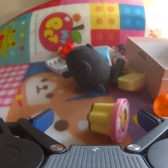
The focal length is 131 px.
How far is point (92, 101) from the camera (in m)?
0.229
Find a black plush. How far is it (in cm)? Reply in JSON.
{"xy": [88, 69], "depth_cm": 21.3}
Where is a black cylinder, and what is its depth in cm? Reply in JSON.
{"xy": [117, 71], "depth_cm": 27.0}
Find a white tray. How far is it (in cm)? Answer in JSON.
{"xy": [56, 66], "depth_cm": 32.8}
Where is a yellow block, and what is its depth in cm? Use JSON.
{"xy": [131, 80], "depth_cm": 22.5}
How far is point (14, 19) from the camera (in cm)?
38.2
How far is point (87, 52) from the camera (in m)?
0.220
